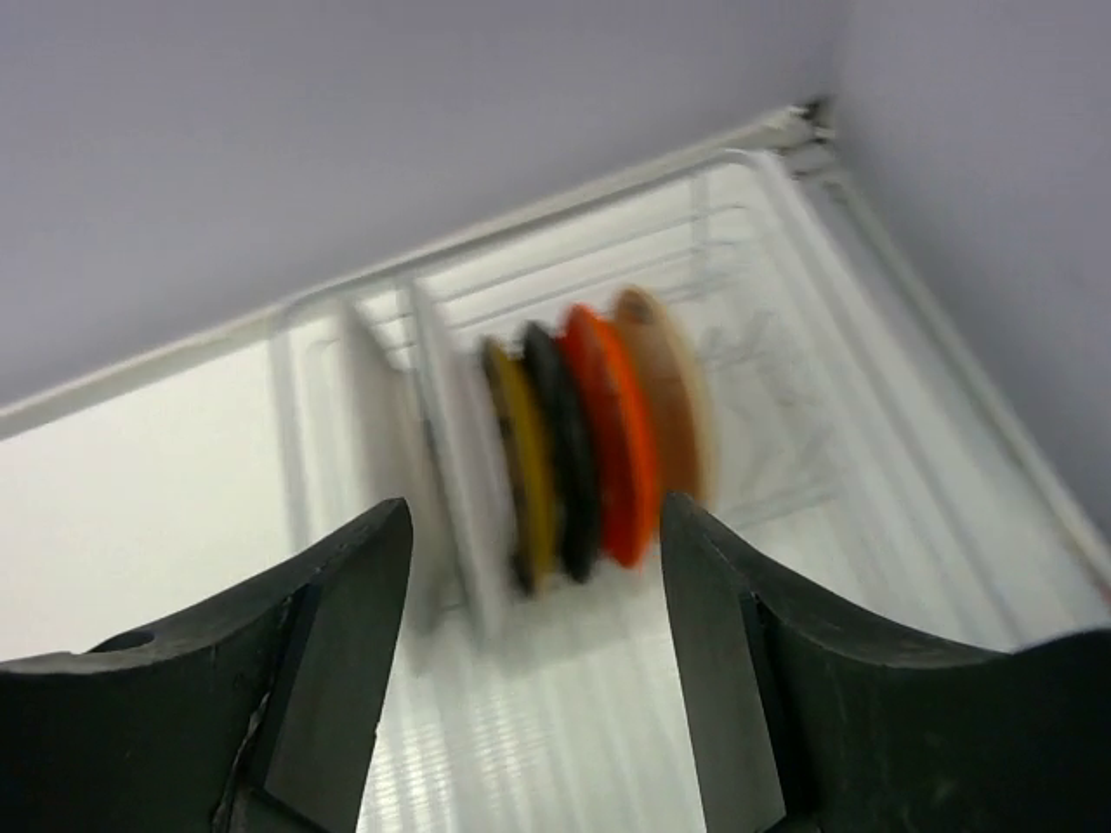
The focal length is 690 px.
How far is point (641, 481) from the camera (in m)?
0.305
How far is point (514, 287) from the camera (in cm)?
52.8
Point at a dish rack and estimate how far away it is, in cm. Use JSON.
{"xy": [851, 469], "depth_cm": 42.6}
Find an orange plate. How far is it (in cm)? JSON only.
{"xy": [599, 363], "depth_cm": 31.4}
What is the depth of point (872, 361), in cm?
45.2
